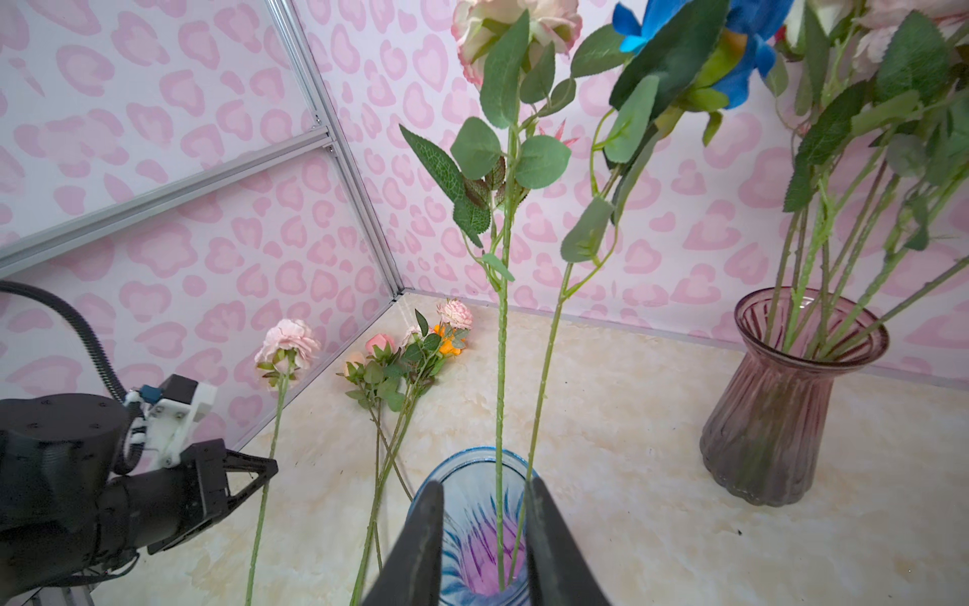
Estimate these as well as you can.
Operator: Flicking between left and right images of a stereo camera here, which would appear to jump more: the vase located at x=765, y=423 or the pink rose located at x=556, y=21?
[a] the vase
[b] the pink rose
Robot: [b] the pink rose
Operator: If you slide a sheet of paper up over the printed photo from its bottom edge, which of the vase or the pink rose located at x=556, y=21 gets hidden first?
[a] the vase
[b] the pink rose
Robot: [a] the vase
Operator: If the robot grabbed the vase when it meant to grab the pink rose located at x=556, y=21, did it err to the left or right?
[a] right
[b] left
Robot: [a] right
Operator: Slicing the image top to bottom at a point between the vase and the pink rose located at x=556, y=21, would the vase be in the left or right half?
[a] right
[b] left
Robot: [a] right
Operator: At a constant speed, which of the vase or the pink rose located at x=556, y=21 would the camera reach later if heading straight for it?
[a] the vase
[b] the pink rose
Robot: [a] the vase
